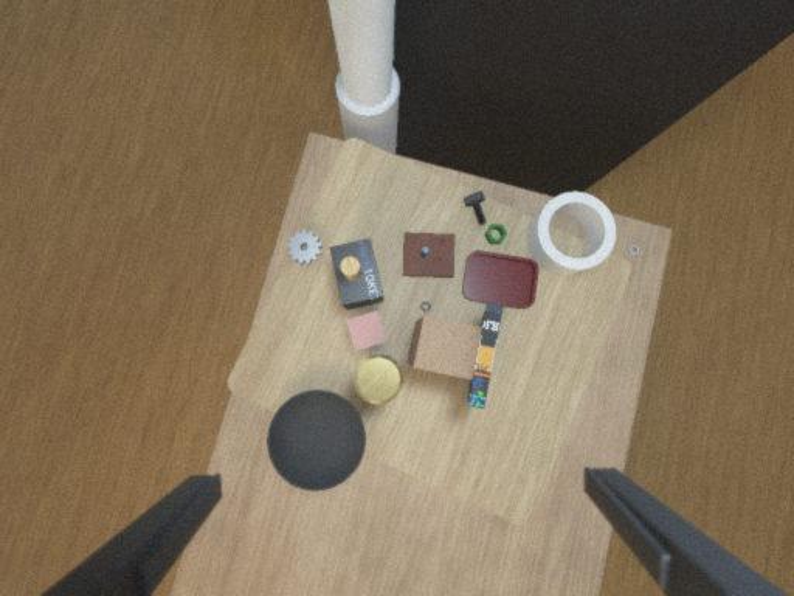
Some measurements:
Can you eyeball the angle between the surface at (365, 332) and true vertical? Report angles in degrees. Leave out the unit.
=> 90
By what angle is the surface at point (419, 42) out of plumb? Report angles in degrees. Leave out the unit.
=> 0
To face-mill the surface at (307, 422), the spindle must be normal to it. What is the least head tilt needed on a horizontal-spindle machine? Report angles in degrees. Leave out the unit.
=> 89
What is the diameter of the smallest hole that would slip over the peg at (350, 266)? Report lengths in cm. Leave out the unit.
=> 2.1
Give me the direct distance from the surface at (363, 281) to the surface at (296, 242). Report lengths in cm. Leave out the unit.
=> 12.8
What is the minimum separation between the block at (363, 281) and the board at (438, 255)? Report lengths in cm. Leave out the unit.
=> 3.4
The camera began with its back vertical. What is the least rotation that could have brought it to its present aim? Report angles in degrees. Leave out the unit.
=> 84
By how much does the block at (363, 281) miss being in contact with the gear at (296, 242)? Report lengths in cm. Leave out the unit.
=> 2.1
